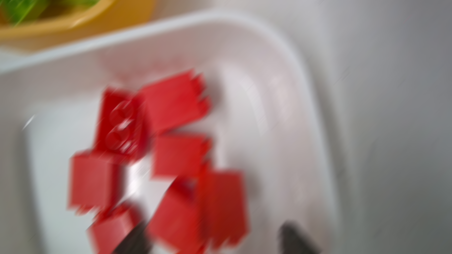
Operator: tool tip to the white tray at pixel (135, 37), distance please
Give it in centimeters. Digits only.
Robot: 10.6
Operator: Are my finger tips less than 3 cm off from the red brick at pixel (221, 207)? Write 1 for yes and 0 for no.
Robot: 0
